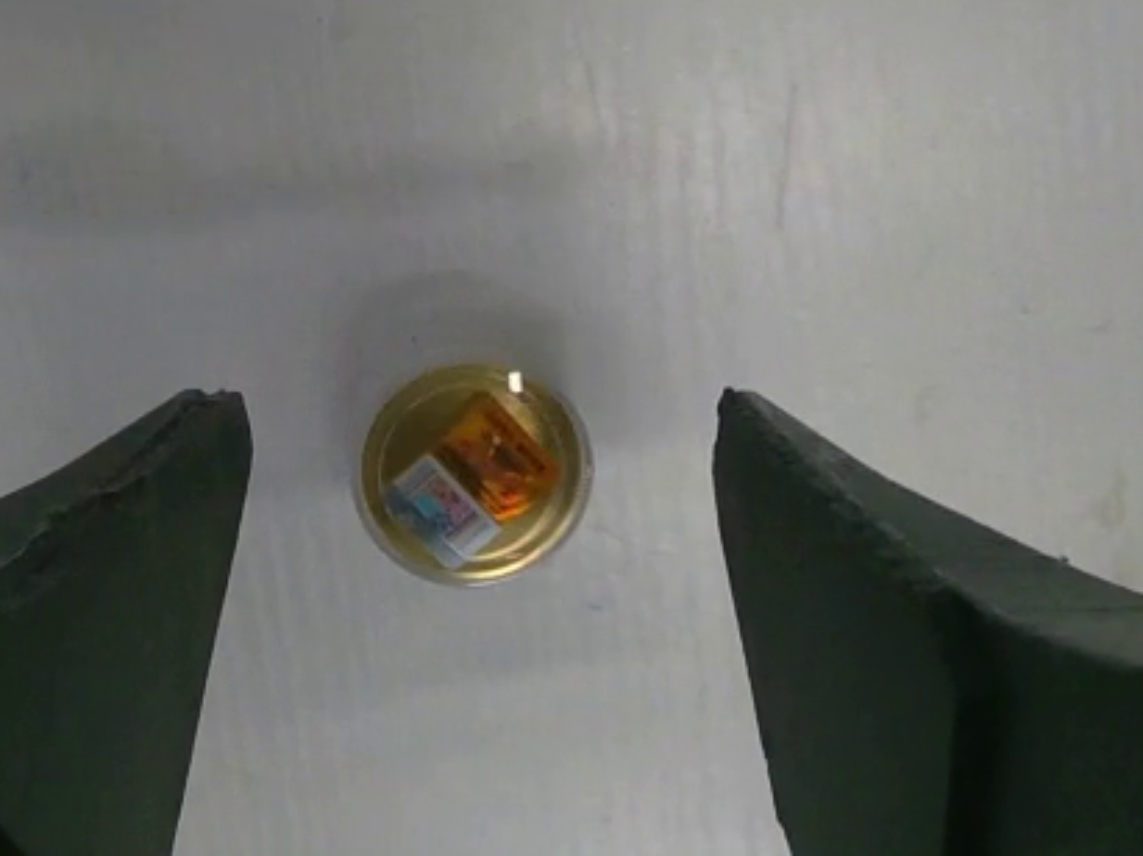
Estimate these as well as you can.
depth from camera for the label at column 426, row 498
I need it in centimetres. about 17.5 cm
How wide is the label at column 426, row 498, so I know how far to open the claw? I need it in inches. about 0.4 in
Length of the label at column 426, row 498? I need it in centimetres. about 1.7 cm
